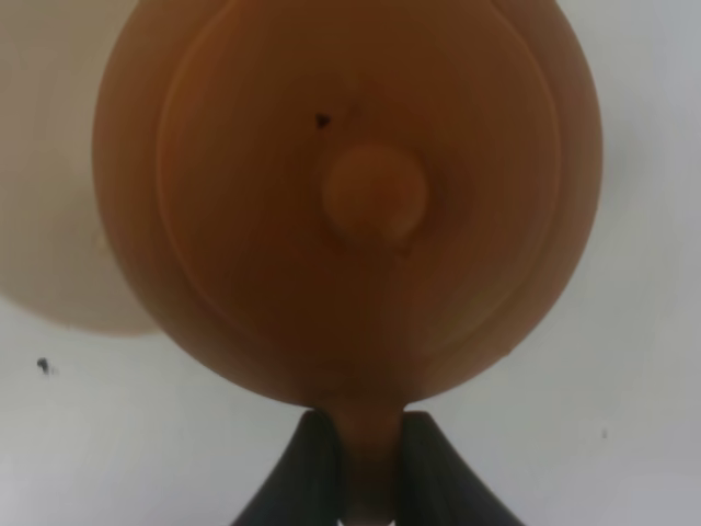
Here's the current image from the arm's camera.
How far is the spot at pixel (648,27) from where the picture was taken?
20.3cm
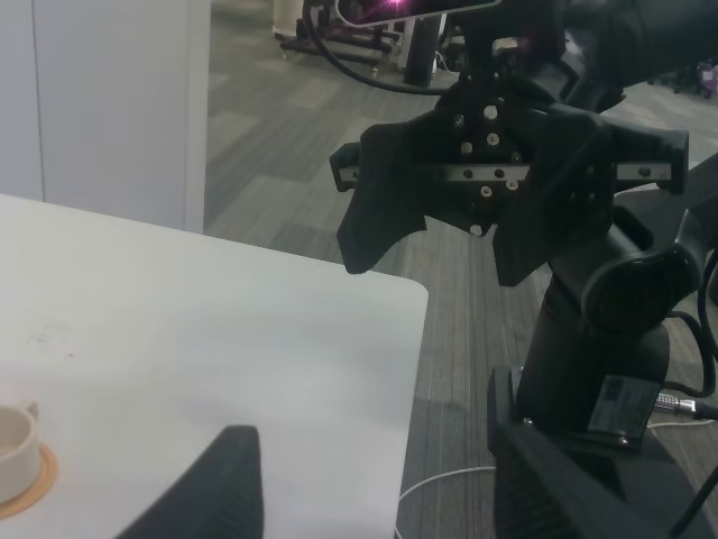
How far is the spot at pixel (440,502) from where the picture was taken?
124.7cm
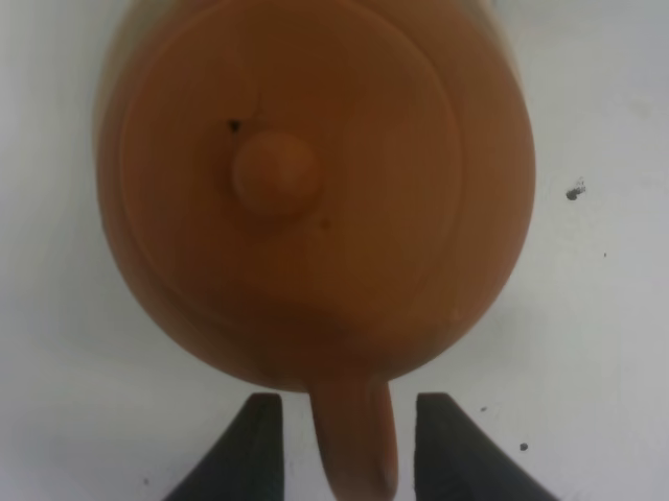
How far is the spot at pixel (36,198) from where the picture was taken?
16.5cm
